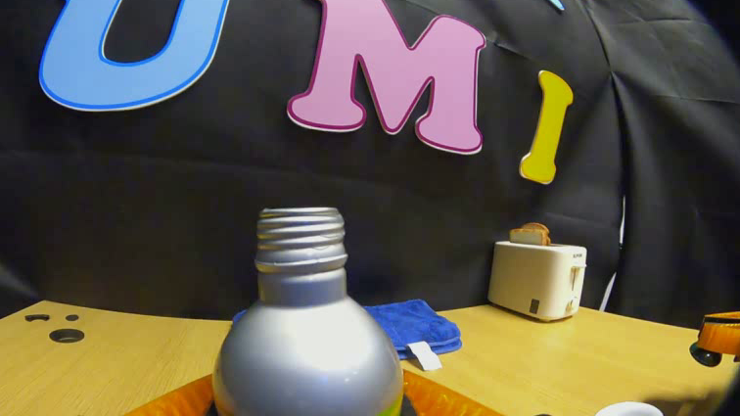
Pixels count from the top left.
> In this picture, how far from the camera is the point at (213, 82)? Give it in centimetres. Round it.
35 cm.
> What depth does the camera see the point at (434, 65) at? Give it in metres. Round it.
0.48 m.
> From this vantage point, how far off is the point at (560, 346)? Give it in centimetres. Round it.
41 cm.
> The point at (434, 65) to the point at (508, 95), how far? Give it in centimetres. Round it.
20 cm.
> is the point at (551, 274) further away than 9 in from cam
Yep.
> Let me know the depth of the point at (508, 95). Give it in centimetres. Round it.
58 cm.
